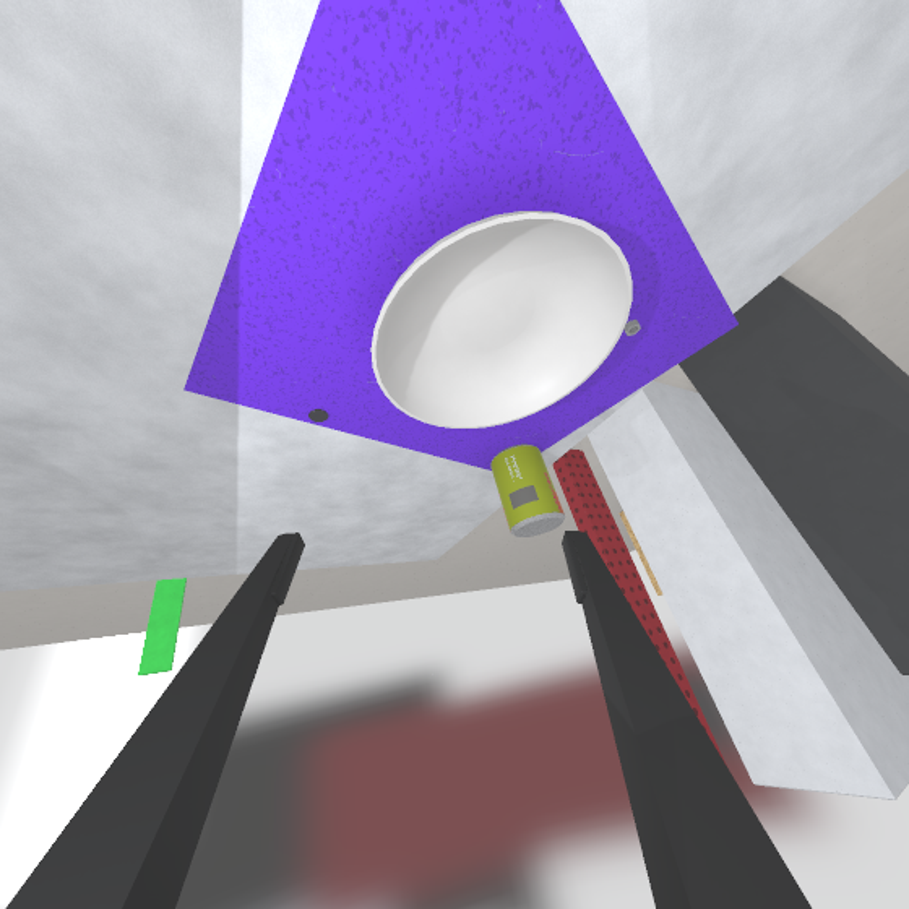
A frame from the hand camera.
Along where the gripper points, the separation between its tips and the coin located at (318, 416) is 227mm.
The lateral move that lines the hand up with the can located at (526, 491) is 98mm right.
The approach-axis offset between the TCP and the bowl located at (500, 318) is 233mm.
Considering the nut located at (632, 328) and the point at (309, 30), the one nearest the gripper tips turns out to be the point at (309, 30).
